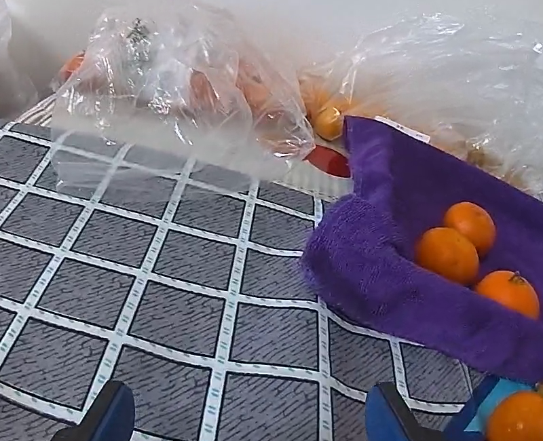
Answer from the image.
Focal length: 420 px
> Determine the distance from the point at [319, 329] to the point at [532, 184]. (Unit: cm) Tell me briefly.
32.7 cm or so.
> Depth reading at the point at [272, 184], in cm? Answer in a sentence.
Its depth is about 26.8 cm.
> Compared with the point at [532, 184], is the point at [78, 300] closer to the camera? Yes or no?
yes
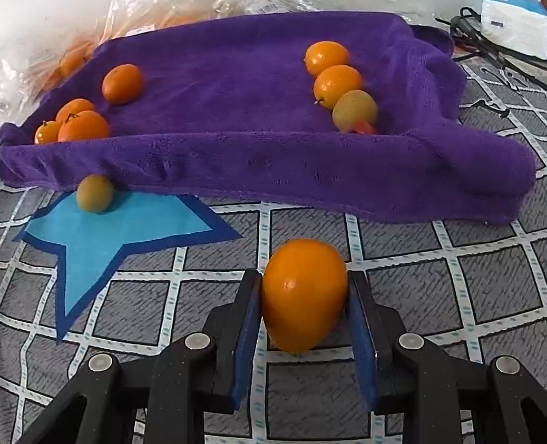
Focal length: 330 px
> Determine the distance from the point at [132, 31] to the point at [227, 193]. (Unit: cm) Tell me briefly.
32.7 cm or so.
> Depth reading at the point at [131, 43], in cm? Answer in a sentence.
Its depth is about 31.0 cm.
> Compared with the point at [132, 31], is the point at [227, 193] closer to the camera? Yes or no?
yes
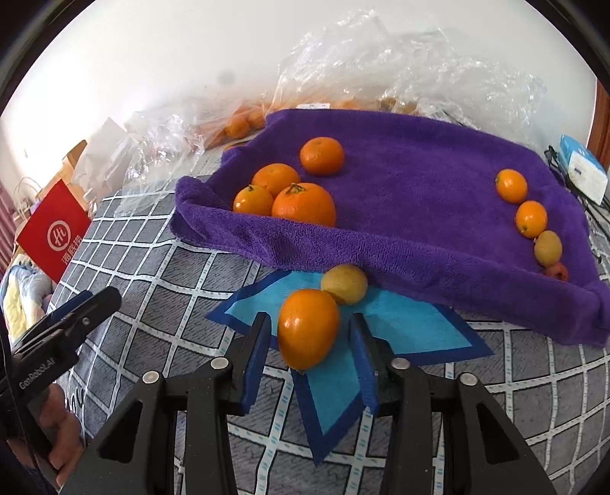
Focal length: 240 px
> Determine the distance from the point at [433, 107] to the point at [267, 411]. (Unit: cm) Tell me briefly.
34.6 cm or so.
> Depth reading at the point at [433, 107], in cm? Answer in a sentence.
Its depth is about 22.1 cm.
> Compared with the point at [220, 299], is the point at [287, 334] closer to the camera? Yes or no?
yes
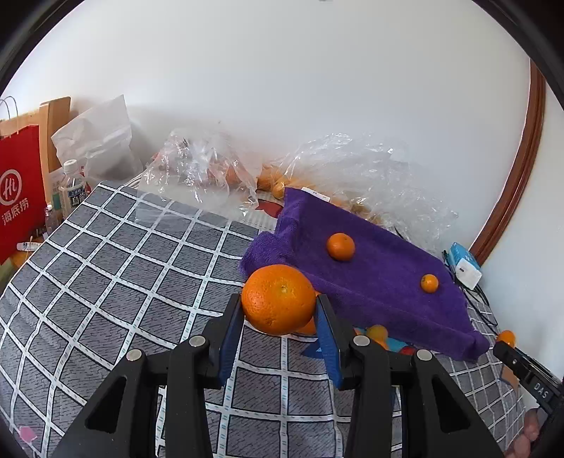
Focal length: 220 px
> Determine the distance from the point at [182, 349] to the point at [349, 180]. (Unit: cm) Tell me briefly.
43.2 cm or so.
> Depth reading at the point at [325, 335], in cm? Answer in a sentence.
Its depth is about 8.8 cm.
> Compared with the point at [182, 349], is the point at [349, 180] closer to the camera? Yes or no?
no
